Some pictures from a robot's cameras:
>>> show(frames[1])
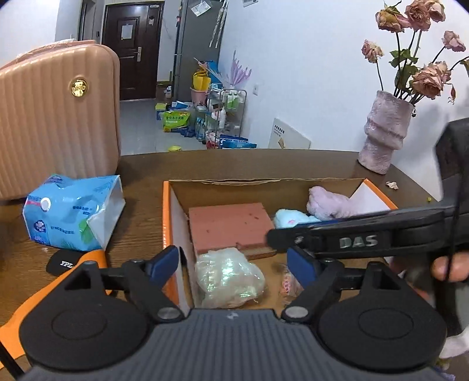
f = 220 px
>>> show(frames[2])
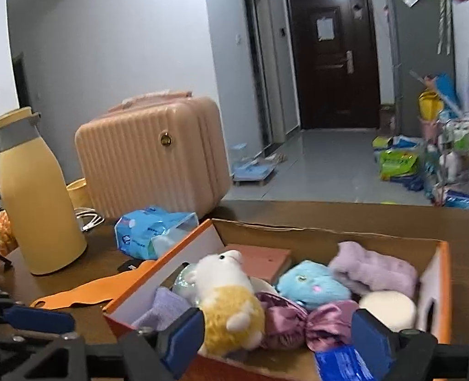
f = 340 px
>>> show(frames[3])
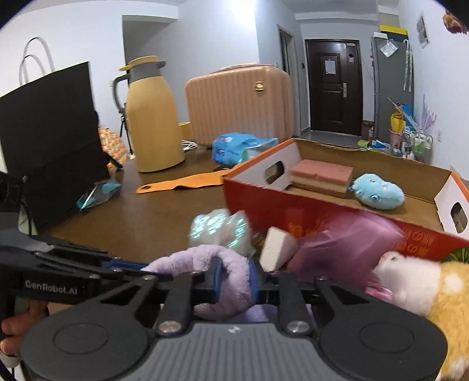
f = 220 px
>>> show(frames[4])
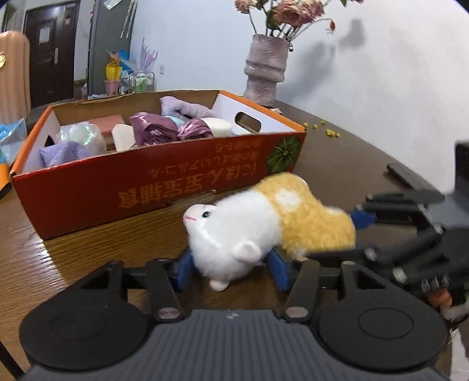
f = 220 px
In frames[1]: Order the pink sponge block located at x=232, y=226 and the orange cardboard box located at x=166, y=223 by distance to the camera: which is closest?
The orange cardboard box
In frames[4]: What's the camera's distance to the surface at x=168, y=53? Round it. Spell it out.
One hundred forty-six centimetres
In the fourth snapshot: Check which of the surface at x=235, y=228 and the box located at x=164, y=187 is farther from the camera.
The box located at x=164, y=187
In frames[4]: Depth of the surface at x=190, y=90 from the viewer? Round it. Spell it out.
Thirty-seven centimetres
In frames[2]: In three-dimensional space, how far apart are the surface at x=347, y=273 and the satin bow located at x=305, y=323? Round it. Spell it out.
Eight centimetres
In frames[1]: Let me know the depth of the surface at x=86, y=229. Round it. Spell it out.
Twenty-one centimetres
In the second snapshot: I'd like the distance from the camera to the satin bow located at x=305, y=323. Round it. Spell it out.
Thirty-one centimetres
